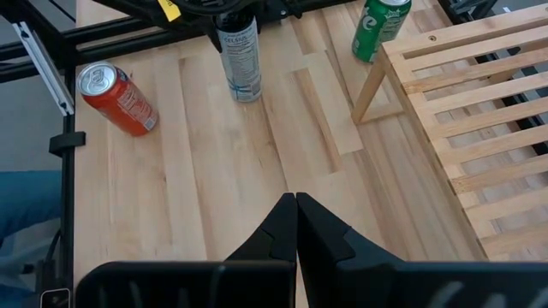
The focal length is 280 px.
> Measure pixel (199, 27) to pixel (108, 175), straight line. Answer in m.
0.286
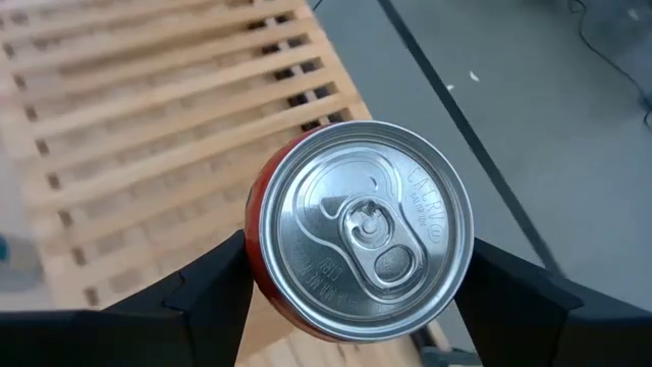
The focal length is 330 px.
> Measure pixel (134, 158) to pixel (163, 217), straight line. Answer in m.
0.049
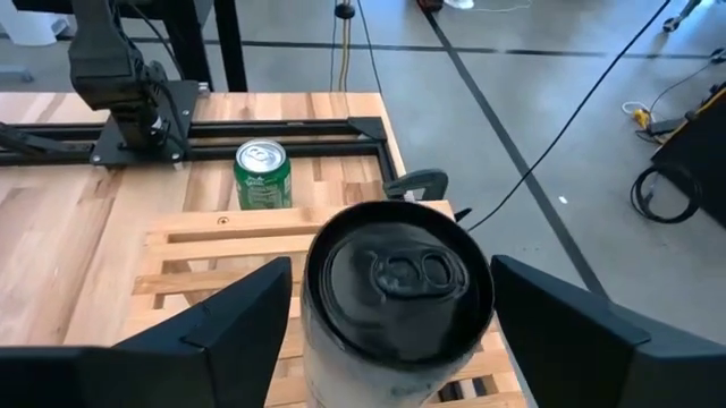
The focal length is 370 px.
> Measure pixel (353, 270) to pixel (621, 107), straight line. Answer in m.
3.068
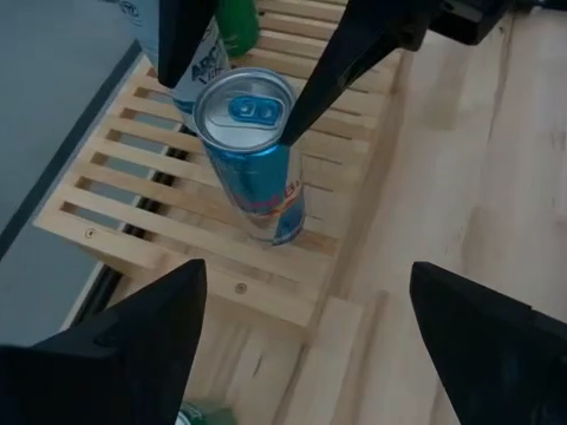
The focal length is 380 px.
> Measure pixel (456, 73) to pixel (549, 197), straight line. Answer in m.
0.223
